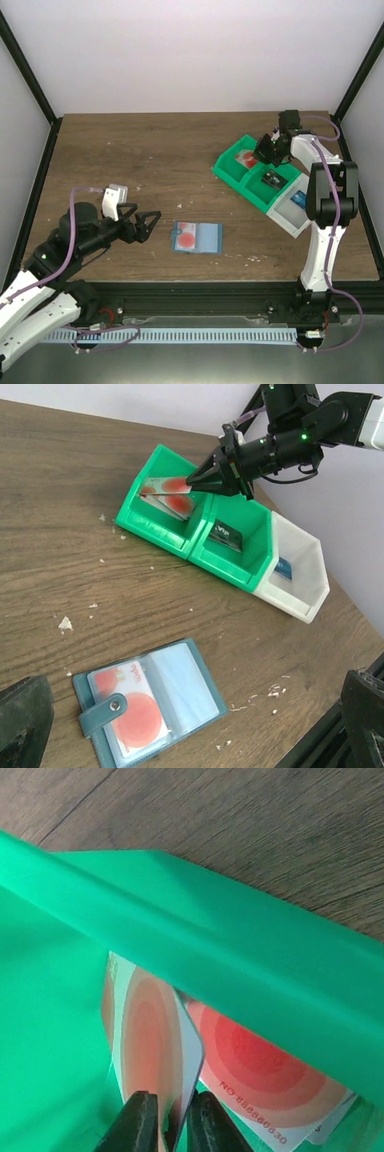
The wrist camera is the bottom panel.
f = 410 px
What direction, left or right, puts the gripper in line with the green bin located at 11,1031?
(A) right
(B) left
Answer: B
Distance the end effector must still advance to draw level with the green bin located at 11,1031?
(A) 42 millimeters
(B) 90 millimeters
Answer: A
